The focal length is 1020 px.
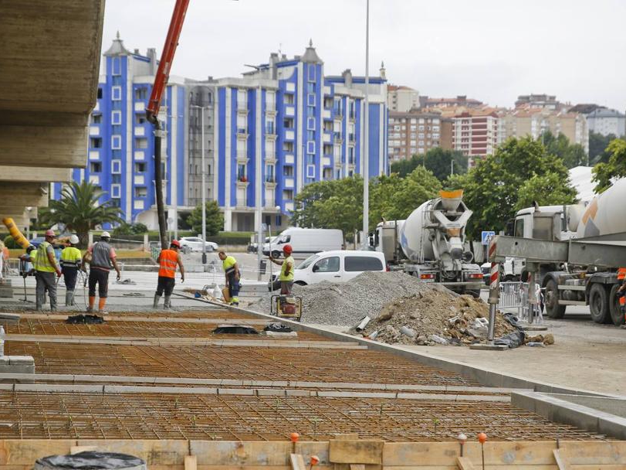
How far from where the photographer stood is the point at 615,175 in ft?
135

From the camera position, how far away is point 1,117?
74.2 ft

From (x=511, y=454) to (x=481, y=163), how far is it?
51.4m

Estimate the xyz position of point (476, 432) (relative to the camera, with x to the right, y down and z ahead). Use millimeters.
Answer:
(1364, 1644, 8465)

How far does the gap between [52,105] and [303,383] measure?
1228 centimetres

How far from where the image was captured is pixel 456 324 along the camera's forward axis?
64.1ft

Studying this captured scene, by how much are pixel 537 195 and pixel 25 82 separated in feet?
129

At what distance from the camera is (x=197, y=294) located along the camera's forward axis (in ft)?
97.2

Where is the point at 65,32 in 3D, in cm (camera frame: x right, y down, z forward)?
(-365, -299, 1504)

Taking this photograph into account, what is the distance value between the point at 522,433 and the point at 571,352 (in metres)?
9.73

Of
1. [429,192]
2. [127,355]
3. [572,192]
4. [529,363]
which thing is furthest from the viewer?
[429,192]

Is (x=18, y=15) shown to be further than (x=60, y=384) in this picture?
Yes

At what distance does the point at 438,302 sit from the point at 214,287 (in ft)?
37.6

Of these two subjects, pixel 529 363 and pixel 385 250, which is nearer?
pixel 529 363

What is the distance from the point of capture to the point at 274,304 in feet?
79.8

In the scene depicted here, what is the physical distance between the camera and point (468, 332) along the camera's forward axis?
19180 millimetres

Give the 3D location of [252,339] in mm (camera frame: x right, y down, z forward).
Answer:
(-953, 1656, 16096)

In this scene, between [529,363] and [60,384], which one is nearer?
[60,384]

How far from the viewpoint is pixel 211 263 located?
191ft

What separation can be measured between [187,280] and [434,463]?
38489mm

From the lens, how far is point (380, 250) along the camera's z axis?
37618 millimetres

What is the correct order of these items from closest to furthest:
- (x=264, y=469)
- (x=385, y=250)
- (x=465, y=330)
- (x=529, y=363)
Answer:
(x=264, y=469)
(x=529, y=363)
(x=465, y=330)
(x=385, y=250)

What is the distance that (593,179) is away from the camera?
140 feet
